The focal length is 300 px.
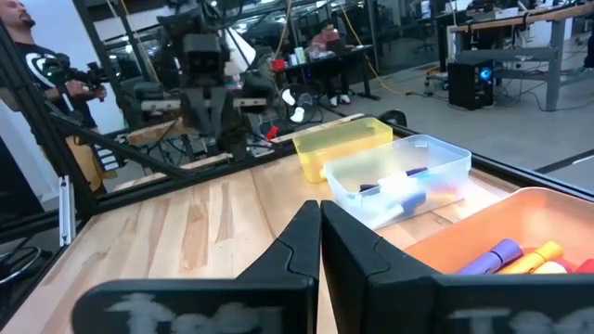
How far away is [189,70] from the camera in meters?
0.396

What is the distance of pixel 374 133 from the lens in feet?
2.140

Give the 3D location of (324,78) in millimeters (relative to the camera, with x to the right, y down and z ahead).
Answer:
(419, -1293, 4474)

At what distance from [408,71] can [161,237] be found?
5262 millimetres

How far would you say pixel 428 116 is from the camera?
10.806 ft

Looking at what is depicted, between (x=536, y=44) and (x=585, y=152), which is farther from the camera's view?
(x=536, y=44)

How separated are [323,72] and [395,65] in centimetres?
123.9

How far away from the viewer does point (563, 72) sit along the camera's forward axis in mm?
3108

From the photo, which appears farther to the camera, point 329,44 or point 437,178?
point 329,44

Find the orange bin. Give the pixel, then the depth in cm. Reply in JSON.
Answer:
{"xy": [524, 219], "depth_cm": 30.6}

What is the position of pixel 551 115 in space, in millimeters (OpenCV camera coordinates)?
(2255, -442, 2631)

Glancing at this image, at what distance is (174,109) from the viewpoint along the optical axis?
403mm

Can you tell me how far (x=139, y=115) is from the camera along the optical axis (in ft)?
1.289

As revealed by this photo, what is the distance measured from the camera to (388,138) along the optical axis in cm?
56.6

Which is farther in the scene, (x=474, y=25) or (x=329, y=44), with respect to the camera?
(x=329, y=44)

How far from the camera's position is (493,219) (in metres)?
0.295

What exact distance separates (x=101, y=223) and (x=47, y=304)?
0.242m

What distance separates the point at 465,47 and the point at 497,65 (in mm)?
515

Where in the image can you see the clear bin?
[398,185]
